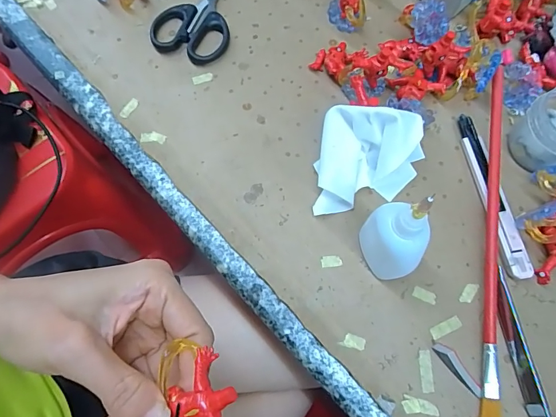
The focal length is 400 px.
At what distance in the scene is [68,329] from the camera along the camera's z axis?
0.567 feet

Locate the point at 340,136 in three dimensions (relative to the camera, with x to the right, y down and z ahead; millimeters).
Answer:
(46, -52, 292)

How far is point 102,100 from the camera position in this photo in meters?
0.34

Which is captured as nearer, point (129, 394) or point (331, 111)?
point (129, 394)

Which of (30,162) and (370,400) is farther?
(30,162)

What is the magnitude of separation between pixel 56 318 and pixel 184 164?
160 mm

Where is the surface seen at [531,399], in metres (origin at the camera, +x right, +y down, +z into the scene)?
(0.162, 0.122, 0.253)

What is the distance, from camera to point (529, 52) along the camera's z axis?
34.2cm

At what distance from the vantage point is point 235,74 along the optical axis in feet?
1.11

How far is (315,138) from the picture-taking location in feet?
1.04

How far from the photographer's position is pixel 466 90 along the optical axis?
1.101 feet

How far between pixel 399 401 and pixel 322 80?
250 millimetres

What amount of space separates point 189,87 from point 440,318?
0.26 m

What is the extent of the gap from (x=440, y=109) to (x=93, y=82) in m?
0.29

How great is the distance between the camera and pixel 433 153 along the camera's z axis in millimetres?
316

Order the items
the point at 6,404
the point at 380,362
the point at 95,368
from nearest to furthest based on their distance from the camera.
the point at 95,368 < the point at 380,362 < the point at 6,404

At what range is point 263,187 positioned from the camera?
0.30 meters

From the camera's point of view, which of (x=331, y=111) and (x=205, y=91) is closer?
(x=331, y=111)

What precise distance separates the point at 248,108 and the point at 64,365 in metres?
0.23

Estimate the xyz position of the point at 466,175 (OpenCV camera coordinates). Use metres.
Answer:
(0.147, -0.025, 0.309)

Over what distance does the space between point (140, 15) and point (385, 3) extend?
0.22 m

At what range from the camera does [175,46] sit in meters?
0.34

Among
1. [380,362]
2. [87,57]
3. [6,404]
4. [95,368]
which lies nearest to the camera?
[95,368]
